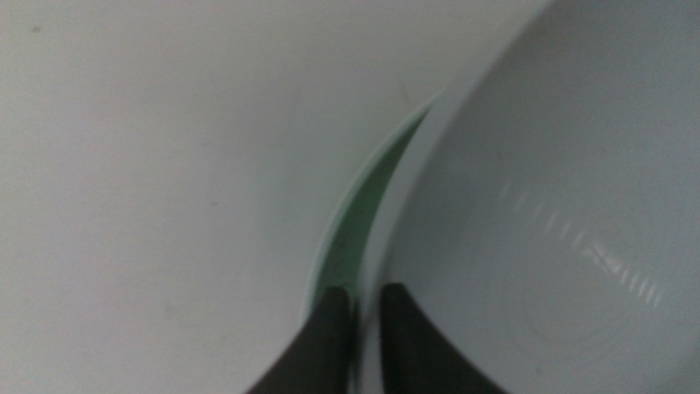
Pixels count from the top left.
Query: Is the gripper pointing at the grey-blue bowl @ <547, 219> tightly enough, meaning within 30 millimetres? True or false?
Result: False.
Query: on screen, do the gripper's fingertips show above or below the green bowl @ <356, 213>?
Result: Below.
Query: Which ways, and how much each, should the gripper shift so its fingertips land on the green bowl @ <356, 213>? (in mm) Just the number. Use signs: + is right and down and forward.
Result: (-2, -7, +53)
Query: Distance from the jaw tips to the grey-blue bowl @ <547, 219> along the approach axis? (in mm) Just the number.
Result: 49
